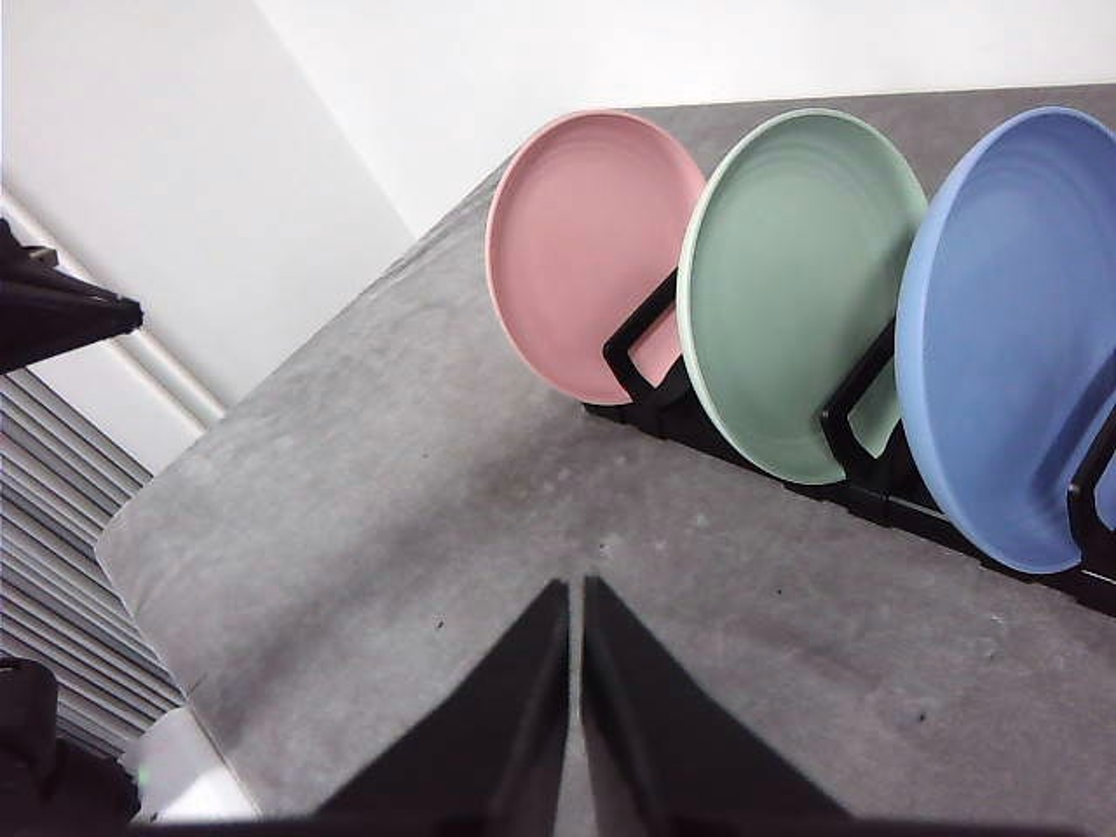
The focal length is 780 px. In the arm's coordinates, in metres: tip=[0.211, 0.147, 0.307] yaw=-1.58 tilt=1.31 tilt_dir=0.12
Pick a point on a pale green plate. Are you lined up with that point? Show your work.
Pale green plate: pixel (808, 217)
Where the gripper would land, going straight down: below the picture
Gap right in the picture ≈ 0.081 m
Gap up in the picture ≈ 0.327 m
Picture right, in the arm's axes = (cos(yaw), sin(yaw)) = (cos(-1.58), sin(-1.58)) = (-0.009, -1.000)
Picture up, in the arm's axes = (-sin(yaw), cos(yaw)) = (1.000, -0.009)
Move = gap right × picture right + gap up × picture up = 0.081 × (-0.009, -1.000) + 0.327 × (1.000, -0.009) = (0.326, -0.084) m
Target = tip + move = (0.211, 0.147) + (0.326, -0.084) = (0.537, 0.063) m
Distance to move = √(0.326² + (-0.084)²) = 0.337 m
Lined up (within 0.02 m)? 0.337 ≥ 0.02, so no
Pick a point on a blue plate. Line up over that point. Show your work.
Blue plate: pixel (1005, 326)
Where the gripper would land, going straight down: below the picture
Gap right in the picture ≈ 0.142 m
Gap up in the picture ≈ 0.240 m
Picture right, in the arm's axes = (cos(yaw), sin(yaw)) = (cos(-1.58), sin(-1.58)) = (-0.009, -1.000)
Picture up, in the arm's axes = (-sin(yaw), cos(yaw)) = (1.000, -0.009)
Move = gap right × picture right + gap up × picture up = 0.142 × (-0.009, -1.000) + 0.240 × (1.000, -0.009) = (0.239, -0.144) m
Target = tip + move = (0.211, 0.147) + (0.239, -0.144) = (0.450, 0.003) m
Distance to move = √(0.239² + (-0.144)²) = 0.279 m
Lined up before moving (within 0.02 m)? 0.279 ≥ 0.02, so no
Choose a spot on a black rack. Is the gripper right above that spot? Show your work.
Black rack: pixel (881, 489)
Where the gripper would land, going straight down: below the picture
Gap right in the picture ≈ 0.067 m
Gap up in the picture ≈ 0.232 m
Picture right, in the arm's axes = (cos(yaw), sin(yaw)) = (cos(-1.58), sin(-1.58)) = (-0.009, -1.000)
Picture up, in the arm's axes = (-sin(yaw), cos(yaw)) = (1.000, -0.009)
Move = gap right × picture right + gap up × picture up = 0.067 × (-0.009, -1.000) + 0.232 × (1.000, -0.009) = (0.231, -0.069) m
Target = tip + move = (0.211, 0.147) + (0.231, -0.069) = (0.442, 0.078) m
Distance to move = √(0.231² + (-0.069)²) = 0.241 m
Lined up (within 0.02 m)? 0.241 ≥ 0.02, so no
